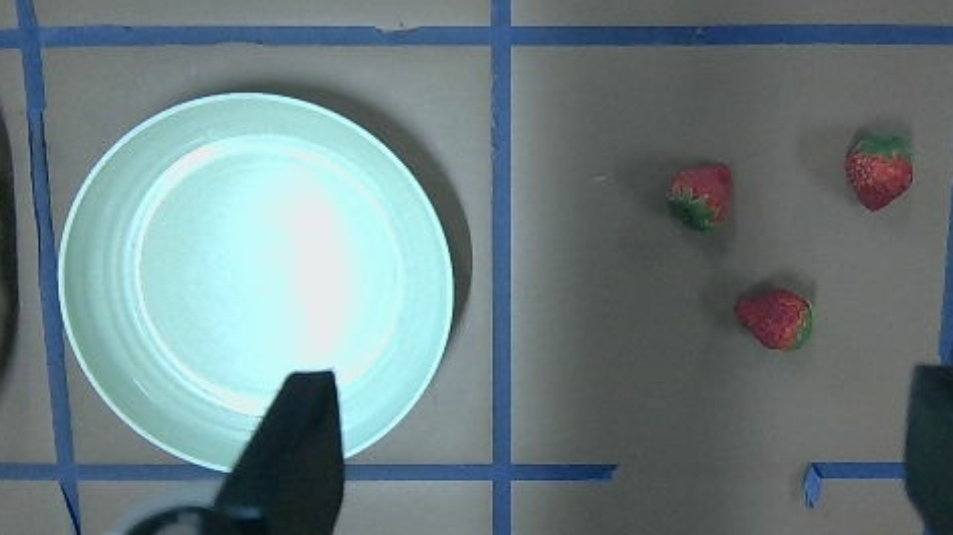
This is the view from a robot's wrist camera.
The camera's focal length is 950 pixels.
After the wrist spins the camera 360 degrees about its viewing axis, where does the plate located at (247, 241) appear, right or left?
Left
If the photo were rotated 180 degrees, which side would the plate located at (247, 241) end up on, left or right?
Right
